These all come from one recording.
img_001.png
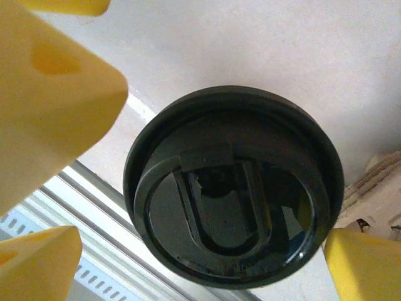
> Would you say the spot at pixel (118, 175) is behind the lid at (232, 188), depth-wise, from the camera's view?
Yes
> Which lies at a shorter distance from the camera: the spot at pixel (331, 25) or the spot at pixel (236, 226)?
The spot at pixel (236, 226)
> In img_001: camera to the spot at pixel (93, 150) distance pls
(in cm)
22.4 cm
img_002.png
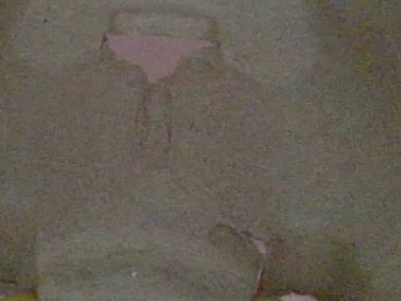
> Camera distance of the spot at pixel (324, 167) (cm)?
9.5 cm
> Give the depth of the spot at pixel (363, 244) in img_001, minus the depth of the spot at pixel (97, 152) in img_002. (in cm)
-2.2 cm
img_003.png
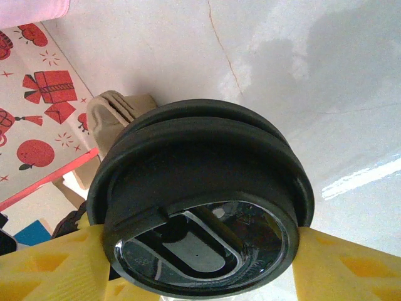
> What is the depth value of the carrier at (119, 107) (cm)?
22.1 cm
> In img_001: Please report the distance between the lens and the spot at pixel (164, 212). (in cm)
8.8 cm
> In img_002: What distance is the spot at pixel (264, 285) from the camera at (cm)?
9.6 cm
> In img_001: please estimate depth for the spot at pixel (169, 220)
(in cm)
8.9 cm
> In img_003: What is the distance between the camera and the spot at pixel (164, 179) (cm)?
7.2 cm
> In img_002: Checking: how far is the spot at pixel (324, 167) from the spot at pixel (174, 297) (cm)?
3.3 cm
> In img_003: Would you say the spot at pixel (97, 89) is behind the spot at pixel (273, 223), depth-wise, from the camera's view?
Yes
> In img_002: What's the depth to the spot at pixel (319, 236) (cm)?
9.2 cm
